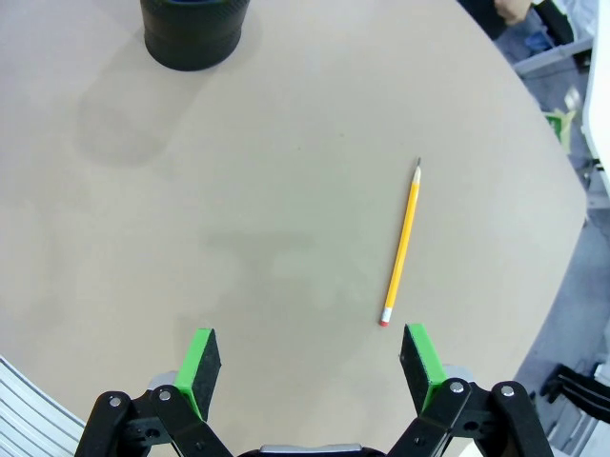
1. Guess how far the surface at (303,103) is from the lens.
277 mm
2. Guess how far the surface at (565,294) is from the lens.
1852 mm
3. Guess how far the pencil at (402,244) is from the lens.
305 mm
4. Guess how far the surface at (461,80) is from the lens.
331 mm
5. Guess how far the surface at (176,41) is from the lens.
201 mm
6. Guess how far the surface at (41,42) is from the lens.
201 mm
